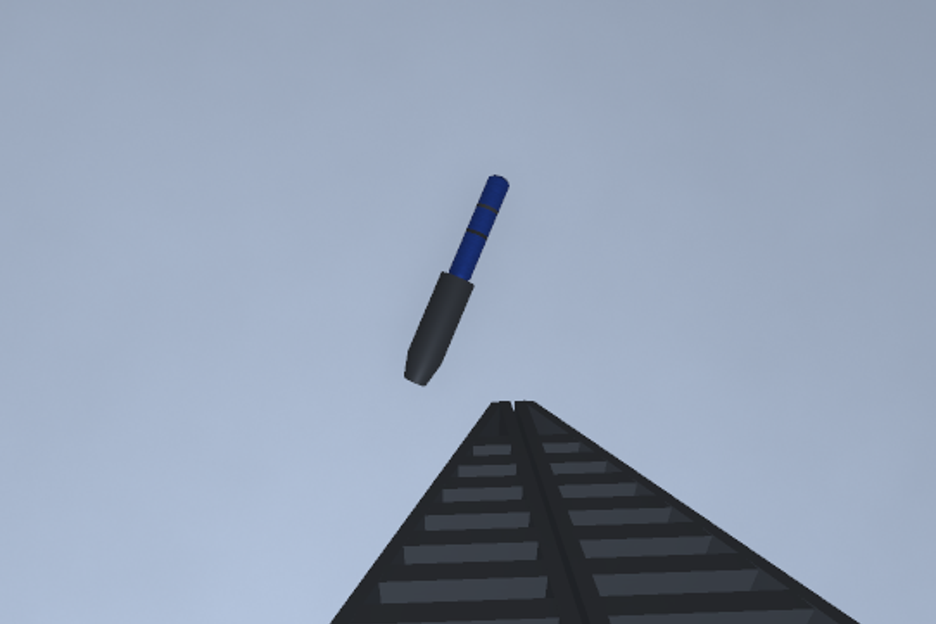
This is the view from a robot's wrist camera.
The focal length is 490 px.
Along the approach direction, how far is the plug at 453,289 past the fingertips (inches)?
About 1.7in along the axis.
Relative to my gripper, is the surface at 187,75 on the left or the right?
Left, judging by the image.
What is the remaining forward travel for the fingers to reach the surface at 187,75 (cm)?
About 7.7cm along the axis.
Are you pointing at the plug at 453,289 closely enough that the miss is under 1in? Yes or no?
yes
